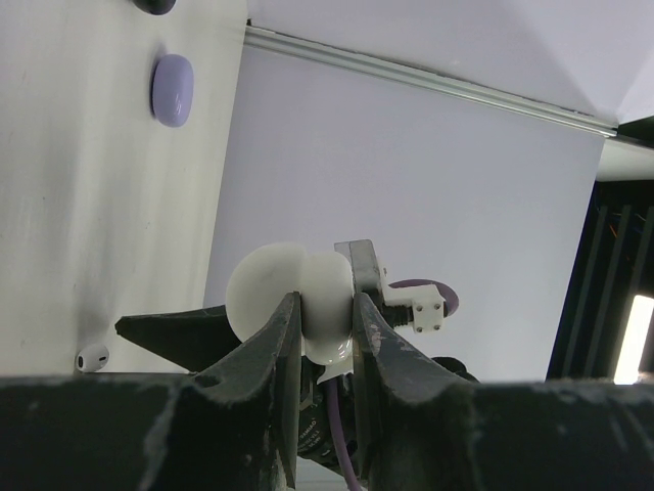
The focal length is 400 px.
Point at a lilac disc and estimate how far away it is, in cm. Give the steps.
Position in the image: (174, 72)
Edges: (169, 126), (175, 54)
Size in pixels = √((175 - 169)² + (126 - 54)²) = 72 px
Real size ≈ 4.8 cm
Depth = focal length · real size / size in pixels = 400 · 4.8 / 72 = 26.7 cm
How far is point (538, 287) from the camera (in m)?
1.035
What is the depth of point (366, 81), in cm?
88.6
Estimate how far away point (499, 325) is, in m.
1.028
